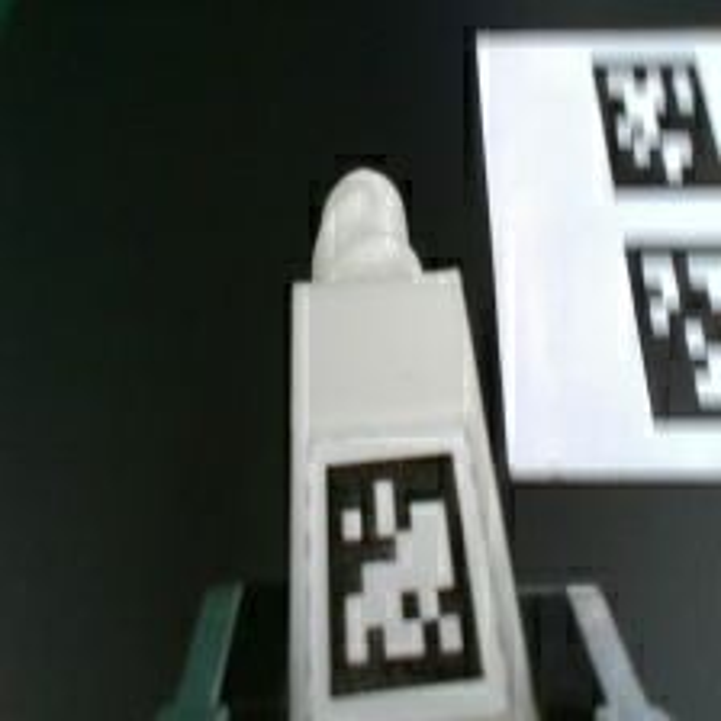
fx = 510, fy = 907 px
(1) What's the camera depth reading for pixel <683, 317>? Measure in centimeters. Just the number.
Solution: 19.4
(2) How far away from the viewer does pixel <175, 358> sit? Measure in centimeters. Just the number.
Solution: 19.7
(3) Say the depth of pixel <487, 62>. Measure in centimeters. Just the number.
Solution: 23.9
